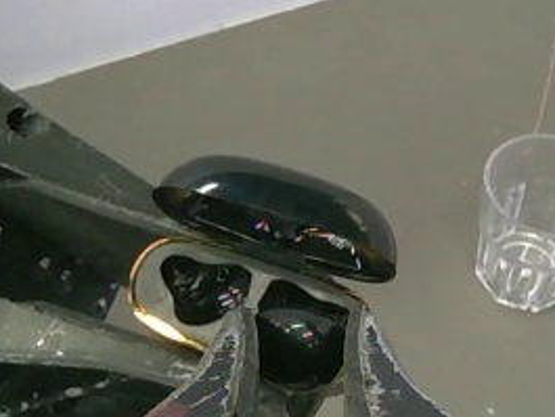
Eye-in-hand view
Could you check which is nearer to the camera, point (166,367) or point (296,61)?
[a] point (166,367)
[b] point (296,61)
[a] point (166,367)
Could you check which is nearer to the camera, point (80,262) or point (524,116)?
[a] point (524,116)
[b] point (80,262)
[b] point (80,262)
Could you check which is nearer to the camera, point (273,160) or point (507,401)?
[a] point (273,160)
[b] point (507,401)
[b] point (507,401)
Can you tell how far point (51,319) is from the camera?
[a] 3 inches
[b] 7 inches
[b] 7 inches
